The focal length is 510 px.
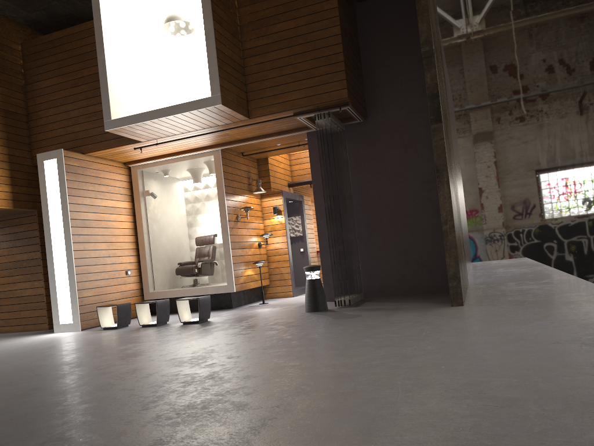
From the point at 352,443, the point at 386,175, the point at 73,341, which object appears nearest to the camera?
the point at 352,443

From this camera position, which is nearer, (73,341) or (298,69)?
(73,341)

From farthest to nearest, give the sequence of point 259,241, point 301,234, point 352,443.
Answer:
point 301,234 → point 259,241 → point 352,443

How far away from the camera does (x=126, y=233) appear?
1001 centimetres

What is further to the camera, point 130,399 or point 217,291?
point 217,291

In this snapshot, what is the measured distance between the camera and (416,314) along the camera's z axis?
6142mm

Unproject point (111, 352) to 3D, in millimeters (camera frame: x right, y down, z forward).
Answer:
(-2075, 1157, 5752)

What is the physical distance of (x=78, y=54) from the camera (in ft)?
29.9

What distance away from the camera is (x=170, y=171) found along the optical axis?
1064cm

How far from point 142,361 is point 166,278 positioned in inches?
237

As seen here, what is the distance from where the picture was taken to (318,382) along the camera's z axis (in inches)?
131

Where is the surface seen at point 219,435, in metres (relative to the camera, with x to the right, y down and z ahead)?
(-0.38, 0.91, 2.50)

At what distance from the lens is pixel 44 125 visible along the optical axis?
30.8ft

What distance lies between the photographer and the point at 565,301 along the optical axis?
585cm

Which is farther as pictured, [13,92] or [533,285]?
[13,92]

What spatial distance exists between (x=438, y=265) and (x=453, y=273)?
6.65ft

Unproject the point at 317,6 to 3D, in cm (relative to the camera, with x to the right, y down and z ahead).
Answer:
(31, -360, 763)

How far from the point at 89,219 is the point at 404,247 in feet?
18.1

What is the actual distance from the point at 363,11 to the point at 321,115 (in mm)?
2357

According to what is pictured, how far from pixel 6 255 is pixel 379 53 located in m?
7.82

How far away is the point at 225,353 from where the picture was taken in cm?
482

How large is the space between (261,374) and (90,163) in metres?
6.94

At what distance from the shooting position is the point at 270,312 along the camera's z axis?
8355mm
